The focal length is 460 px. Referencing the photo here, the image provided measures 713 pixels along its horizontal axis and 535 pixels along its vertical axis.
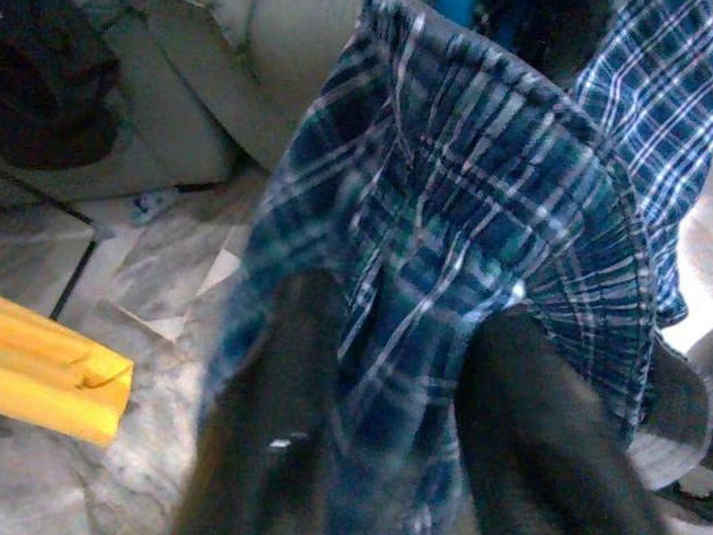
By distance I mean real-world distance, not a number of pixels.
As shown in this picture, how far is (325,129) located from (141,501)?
0.882 metres

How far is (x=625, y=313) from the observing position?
0.090m

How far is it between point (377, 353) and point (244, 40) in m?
0.833

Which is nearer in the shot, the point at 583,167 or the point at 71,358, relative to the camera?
the point at 583,167

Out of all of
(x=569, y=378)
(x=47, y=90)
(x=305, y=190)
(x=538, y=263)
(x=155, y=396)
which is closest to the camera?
(x=569, y=378)

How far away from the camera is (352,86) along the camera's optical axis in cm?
11.6

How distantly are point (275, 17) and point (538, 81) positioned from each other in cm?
80.2

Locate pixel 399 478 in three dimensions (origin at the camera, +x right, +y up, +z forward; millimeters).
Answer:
(8, -39, 85)

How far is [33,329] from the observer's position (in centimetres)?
71.8

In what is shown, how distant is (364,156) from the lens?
4.40 inches

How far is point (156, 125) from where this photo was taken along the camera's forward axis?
971 millimetres

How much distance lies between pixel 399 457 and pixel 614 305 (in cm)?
5.1

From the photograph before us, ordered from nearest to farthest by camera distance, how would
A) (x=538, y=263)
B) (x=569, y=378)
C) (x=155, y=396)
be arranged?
(x=569, y=378)
(x=538, y=263)
(x=155, y=396)

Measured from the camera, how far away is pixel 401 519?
0.288 ft

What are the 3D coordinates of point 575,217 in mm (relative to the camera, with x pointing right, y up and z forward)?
(40, 9, 82)

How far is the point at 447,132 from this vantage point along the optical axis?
82 millimetres

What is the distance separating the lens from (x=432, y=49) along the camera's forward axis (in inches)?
3.04

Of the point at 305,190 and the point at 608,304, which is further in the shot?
the point at 305,190

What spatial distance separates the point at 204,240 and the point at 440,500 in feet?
3.455

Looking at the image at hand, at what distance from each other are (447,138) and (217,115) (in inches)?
38.08

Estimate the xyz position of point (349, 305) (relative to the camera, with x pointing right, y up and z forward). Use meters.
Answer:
(-0.001, -0.007, 0.087)

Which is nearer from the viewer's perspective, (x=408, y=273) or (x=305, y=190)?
(x=408, y=273)

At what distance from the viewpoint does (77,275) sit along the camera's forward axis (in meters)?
1.109
